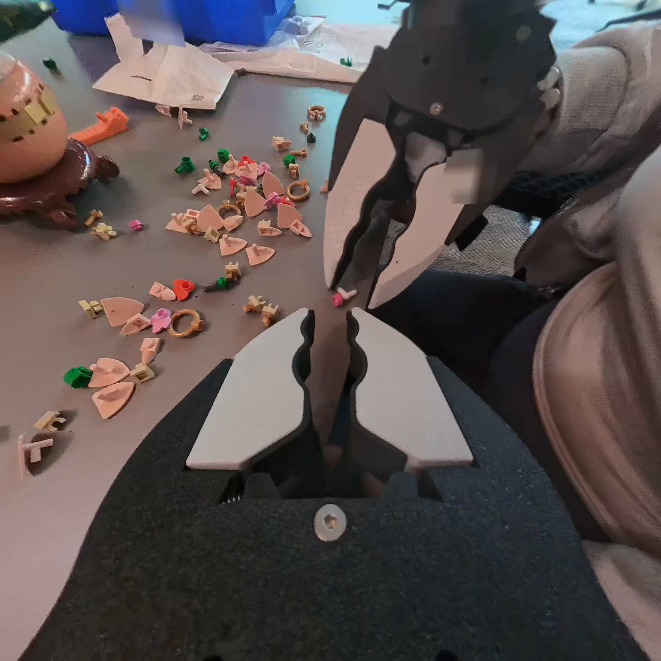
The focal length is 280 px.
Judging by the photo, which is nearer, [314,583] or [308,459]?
[314,583]

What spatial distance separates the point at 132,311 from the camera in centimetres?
16.4

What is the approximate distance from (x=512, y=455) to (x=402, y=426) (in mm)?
25

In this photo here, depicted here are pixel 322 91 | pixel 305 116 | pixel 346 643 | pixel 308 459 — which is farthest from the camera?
pixel 322 91

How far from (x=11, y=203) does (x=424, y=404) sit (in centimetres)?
26.8

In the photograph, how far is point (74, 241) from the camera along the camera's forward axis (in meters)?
0.193

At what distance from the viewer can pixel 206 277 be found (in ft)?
0.597

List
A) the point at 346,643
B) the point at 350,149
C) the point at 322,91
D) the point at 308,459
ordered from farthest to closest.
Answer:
the point at 322,91 → the point at 350,149 → the point at 308,459 → the point at 346,643

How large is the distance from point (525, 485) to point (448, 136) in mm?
158

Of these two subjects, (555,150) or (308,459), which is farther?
(555,150)

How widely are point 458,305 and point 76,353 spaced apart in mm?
296

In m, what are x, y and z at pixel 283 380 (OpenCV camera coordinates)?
(-0.015, 0.016, 0.086)

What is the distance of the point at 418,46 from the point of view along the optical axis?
13.5cm

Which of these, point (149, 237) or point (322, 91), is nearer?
point (149, 237)

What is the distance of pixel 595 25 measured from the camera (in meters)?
2.160

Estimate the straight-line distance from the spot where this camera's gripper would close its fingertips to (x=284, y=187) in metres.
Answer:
0.140

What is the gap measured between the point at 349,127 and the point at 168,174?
0.541 feet

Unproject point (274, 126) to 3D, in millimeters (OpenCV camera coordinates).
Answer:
(-53, -196, 267)

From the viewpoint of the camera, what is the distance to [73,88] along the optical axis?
0.288 metres

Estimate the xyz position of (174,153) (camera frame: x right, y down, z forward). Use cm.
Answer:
(-13.7, -15.6, 24.3)

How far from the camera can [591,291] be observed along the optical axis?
0.159 m

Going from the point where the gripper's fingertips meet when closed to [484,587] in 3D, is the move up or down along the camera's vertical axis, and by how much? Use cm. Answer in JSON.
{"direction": "down", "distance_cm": 4.8}

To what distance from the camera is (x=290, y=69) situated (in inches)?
12.02

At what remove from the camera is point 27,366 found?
0.493ft

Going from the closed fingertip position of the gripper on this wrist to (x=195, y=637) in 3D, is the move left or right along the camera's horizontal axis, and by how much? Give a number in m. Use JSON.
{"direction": "left", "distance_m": 0.019}

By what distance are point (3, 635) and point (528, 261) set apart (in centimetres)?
39.3

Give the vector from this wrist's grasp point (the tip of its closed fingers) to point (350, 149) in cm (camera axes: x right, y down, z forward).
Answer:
(1.1, -9.1, 1.0)
